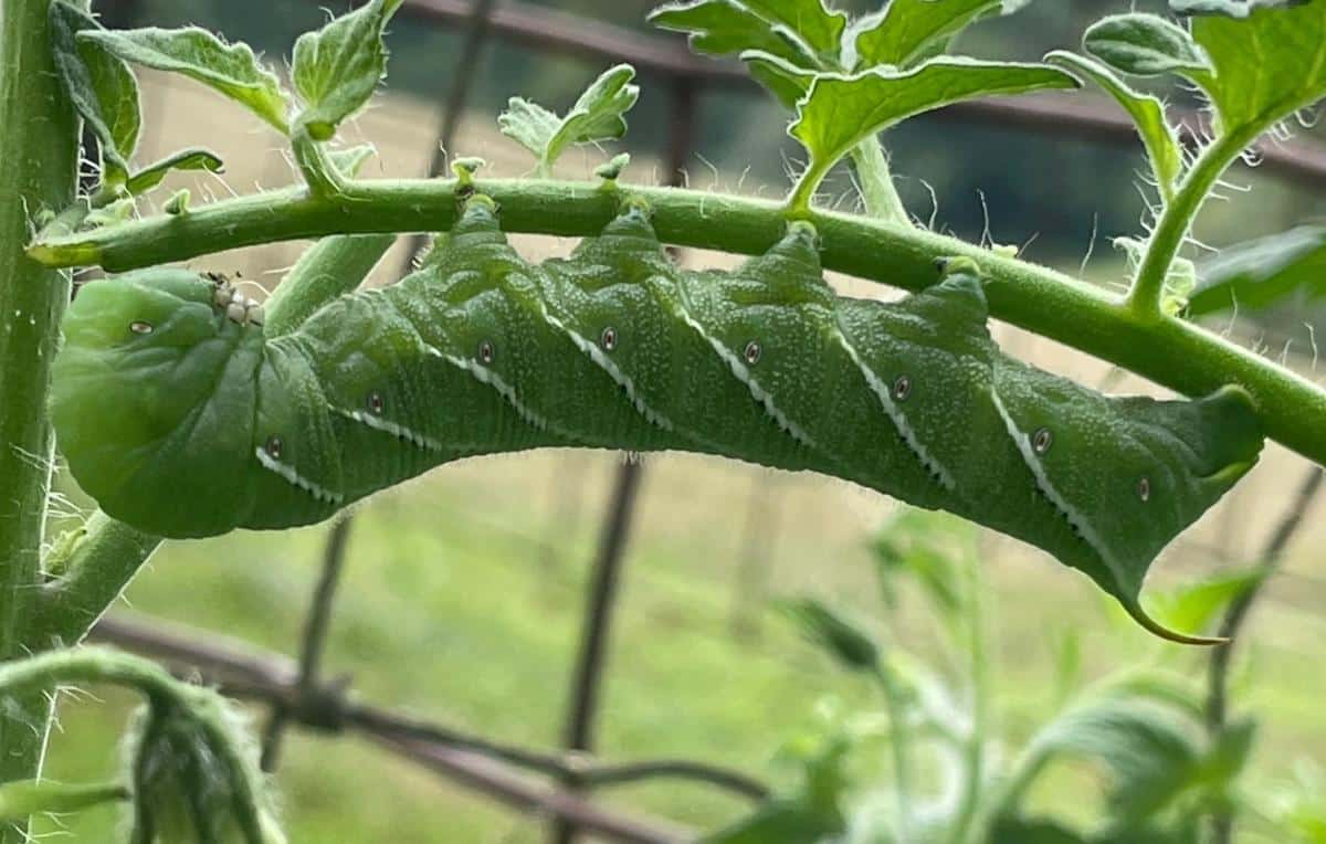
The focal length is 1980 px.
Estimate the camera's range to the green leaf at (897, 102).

125mm

